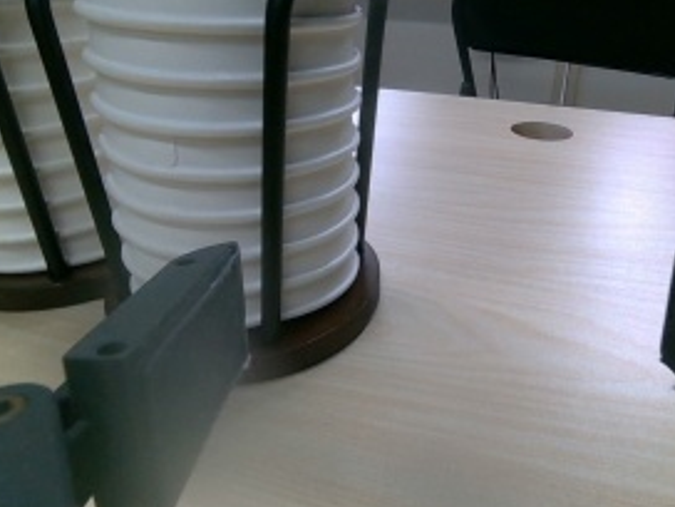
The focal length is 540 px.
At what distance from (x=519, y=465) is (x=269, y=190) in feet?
0.360

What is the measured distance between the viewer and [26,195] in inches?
8.51

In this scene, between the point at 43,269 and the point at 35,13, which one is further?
the point at 43,269

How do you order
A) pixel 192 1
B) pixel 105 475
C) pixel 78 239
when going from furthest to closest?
1. pixel 78 239
2. pixel 192 1
3. pixel 105 475

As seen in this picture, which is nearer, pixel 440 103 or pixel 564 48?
pixel 440 103

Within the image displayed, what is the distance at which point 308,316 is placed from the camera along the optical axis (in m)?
0.201

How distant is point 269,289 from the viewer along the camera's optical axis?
0.591 feet

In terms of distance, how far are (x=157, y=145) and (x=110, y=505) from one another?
11.3 centimetres

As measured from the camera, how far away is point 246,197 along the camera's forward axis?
16.9cm

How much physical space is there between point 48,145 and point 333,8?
0.410ft

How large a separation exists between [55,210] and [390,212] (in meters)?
0.159

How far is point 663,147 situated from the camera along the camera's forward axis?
378 mm

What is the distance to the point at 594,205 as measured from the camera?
30.1 centimetres

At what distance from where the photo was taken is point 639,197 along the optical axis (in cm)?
30.7

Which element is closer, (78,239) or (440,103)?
(78,239)

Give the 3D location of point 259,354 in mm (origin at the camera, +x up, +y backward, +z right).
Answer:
(-34, -187, -25)

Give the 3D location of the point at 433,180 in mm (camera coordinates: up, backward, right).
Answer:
(47, -339, 62)

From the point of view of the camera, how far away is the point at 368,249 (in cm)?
24.4

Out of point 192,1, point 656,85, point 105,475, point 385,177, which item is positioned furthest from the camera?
point 656,85

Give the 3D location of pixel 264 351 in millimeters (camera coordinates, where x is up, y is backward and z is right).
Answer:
(-33, -187, -24)

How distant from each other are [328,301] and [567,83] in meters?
1.445

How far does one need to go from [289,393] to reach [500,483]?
7.4 cm

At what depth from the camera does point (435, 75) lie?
1550mm
